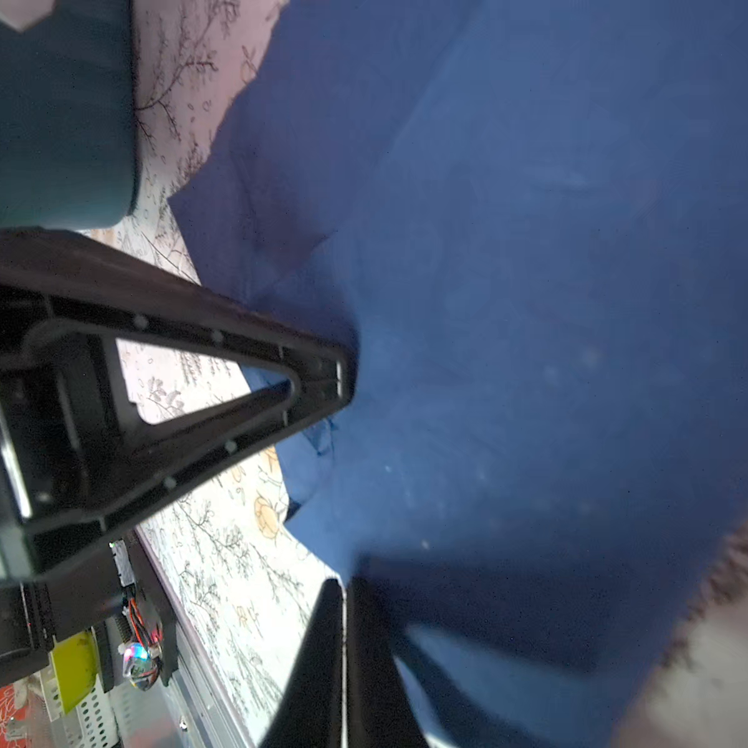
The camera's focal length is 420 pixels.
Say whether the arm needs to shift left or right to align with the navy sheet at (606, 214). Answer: right
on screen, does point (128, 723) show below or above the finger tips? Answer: below
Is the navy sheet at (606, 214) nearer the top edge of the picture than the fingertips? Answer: yes
